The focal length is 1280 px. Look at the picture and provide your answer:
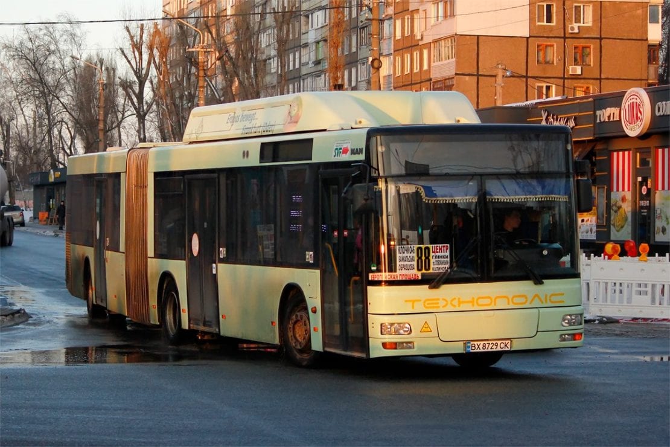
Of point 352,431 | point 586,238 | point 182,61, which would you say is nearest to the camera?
point 352,431

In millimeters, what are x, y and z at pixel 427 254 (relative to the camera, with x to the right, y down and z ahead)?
(847, 284, 11656)

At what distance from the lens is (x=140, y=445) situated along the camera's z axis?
26.8 ft

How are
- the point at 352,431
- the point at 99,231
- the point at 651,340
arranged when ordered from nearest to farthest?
1. the point at 352,431
2. the point at 651,340
3. the point at 99,231

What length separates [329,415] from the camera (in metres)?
9.52

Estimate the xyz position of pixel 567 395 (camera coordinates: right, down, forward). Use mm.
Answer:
(1928, 1431, 10594)

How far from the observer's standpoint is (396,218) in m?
11.6

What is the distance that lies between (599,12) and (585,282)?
187 feet

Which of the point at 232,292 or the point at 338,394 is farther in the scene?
the point at 232,292

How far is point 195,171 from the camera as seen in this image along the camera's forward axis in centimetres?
1544

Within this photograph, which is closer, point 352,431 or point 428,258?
point 352,431

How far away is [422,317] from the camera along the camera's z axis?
1158 cm

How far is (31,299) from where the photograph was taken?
2434 cm

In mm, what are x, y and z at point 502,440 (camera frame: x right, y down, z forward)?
(1098, 1418, 8359)

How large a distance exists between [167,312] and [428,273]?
5805mm

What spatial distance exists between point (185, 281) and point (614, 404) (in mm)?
7101

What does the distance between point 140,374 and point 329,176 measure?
268 cm

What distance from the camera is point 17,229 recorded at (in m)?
78.5

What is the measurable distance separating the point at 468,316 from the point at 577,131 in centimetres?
2447

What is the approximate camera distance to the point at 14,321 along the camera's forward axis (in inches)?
762

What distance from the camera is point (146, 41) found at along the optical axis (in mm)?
69375

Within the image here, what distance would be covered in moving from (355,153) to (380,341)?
1.80 meters

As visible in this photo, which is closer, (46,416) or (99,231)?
(46,416)
